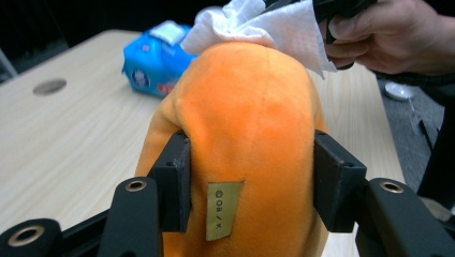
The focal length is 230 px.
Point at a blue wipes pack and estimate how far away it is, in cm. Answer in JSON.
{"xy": [158, 61], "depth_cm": 31.4}
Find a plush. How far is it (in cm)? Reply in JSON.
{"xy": [241, 104], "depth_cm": 8.3}
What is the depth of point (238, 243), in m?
0.08
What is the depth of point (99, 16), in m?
1.01
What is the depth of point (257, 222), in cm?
7.8
